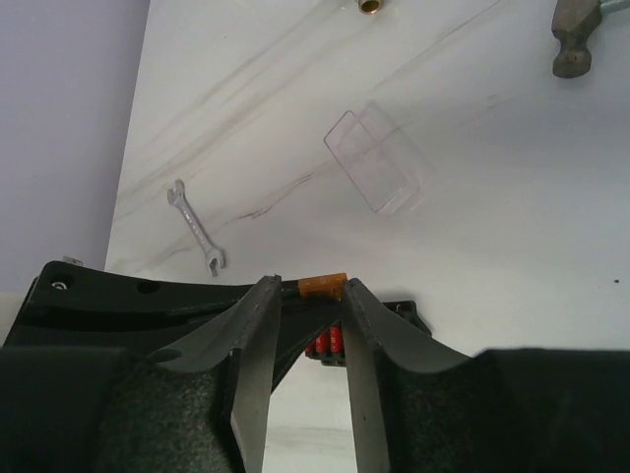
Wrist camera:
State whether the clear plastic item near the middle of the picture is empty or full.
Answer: Empty
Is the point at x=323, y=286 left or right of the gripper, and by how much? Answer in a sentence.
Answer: The arm's lateral step to align the jaws with the point at x=323, y=286 is 0.008 metres right.
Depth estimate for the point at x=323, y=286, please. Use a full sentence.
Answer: The distance between the camera and the point at x=323, y=286 comes out to 0.150 metres.
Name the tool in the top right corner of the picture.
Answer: A hammer
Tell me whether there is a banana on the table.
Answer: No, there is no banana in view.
